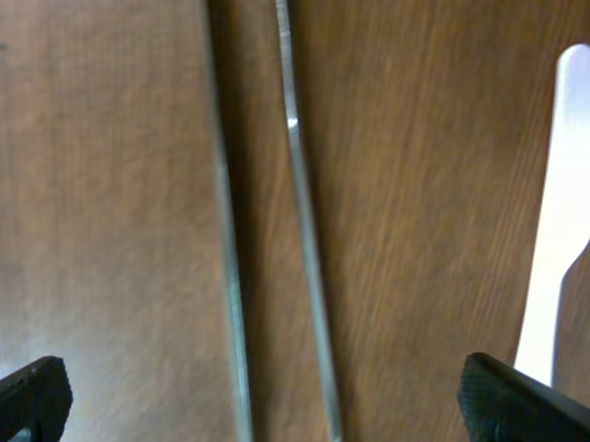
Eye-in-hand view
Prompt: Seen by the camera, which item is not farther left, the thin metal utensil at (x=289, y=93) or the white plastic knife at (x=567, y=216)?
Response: the white plastic knife

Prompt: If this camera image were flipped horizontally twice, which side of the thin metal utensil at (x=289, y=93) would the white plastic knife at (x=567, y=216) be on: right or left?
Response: right

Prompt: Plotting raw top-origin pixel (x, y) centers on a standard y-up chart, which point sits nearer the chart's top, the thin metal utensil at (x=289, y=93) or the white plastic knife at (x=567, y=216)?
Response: the white plastic knife

